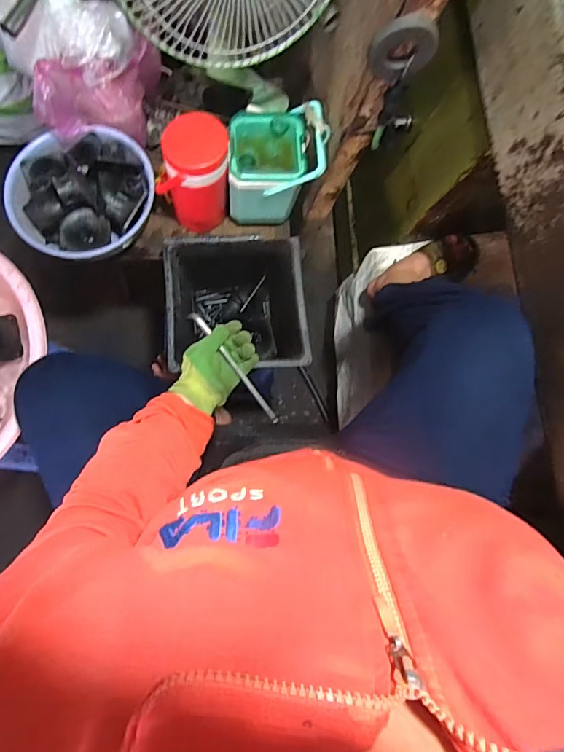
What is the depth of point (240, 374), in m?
0.637
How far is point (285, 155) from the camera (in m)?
0.701
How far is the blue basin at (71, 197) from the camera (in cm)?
79.7
